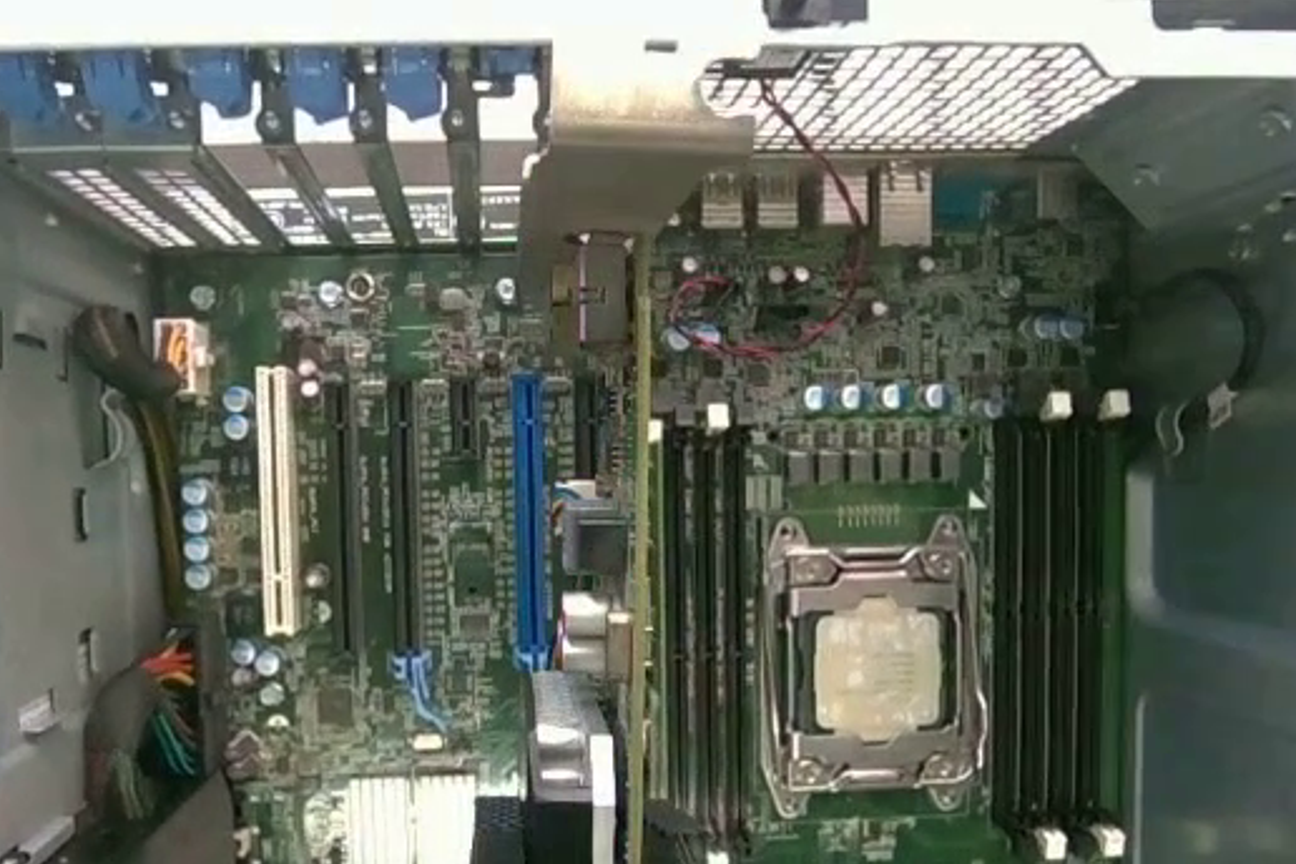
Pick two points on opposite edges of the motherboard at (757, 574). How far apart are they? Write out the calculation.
Real size ≈ 31.5 cm
Endpoints: (183, 572), (1115, 576)
Size in pixels = √((1115 − 183)² + (576 − 572)²) = 932 px
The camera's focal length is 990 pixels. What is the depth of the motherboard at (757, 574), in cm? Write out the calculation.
Distance from the camera = focal length × real size / size in pixels = 990 × 31.5 / 932 = 33.5 cm
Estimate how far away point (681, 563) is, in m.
0.332
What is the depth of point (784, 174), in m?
0.311
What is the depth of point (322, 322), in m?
0.326
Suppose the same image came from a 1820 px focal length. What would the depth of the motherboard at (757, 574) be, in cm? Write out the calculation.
Distance from the camera = focal length × real size / size in pixels = 1820 × 31.5 / 932 = 61.5 cm
